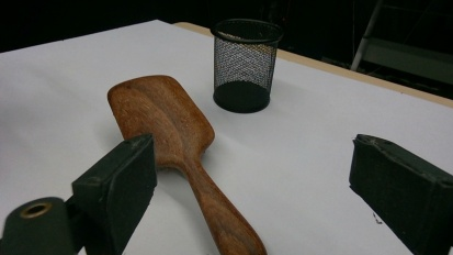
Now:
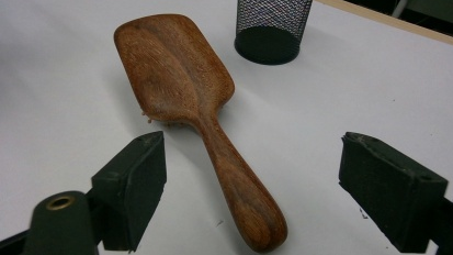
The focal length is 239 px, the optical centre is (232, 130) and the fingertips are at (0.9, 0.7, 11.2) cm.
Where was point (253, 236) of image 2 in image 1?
out of view
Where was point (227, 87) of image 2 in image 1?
[208, 134]
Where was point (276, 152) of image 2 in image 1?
[255, 188]
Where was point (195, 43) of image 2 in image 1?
[179, 98]
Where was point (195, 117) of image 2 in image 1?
[181, 161]
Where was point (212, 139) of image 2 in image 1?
[196, 179]
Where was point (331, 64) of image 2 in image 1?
[298, 110]
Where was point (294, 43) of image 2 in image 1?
[265, 93]
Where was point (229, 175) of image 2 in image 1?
[213, 209]
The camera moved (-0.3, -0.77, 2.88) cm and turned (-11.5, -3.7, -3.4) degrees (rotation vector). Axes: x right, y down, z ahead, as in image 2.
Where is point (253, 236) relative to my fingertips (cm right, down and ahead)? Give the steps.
Match in image 1: out of view, so can't triangulate
Depth by eye ≈ 13.8 cm
Right of the camera = (x - centre x) · depth / focal length = (253 - 232) · 13.8 / 239 = 1.2 cm
Down from the camera = (y - centre y) · depth / focal length = (236 - 130) · 13.8 / 239 = 6.1 cm
Offset = (right, down, depth) - fingertips = (1.2, 6.1, 13.8) - (0.9, 0.7, 11.2) = (0.3, 5.4, 2.6) cm
Between the fingers? no
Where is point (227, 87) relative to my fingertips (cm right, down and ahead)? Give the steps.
Match in image 1: (208, 134)
Lens distortion: small
With the camera's turn undone = (208, 134) rotated by (11.5, 3.7, 3.4) degrees = (225, 85)
Parallax in x = 225 - 227 = -2 px, too small to triangulate
Depth by eye ≈ 20.0 cm
Right of the camera = (x - centre x) · depth / focal length = (227 - 232) · 20.0 / 239 = -0.4 cm
Down from the camera = (y - centre y) · depth / focal length = (87 - 130) · 20.0 / 239 = -3.6 cm
Offset = (right, down, depth) - fingertips = (-0.4, -3.6, 20.0) - (0.9, 0.7, 11.2) = (-1.3, -4.3, 8.8) cm
Between the fingers? no
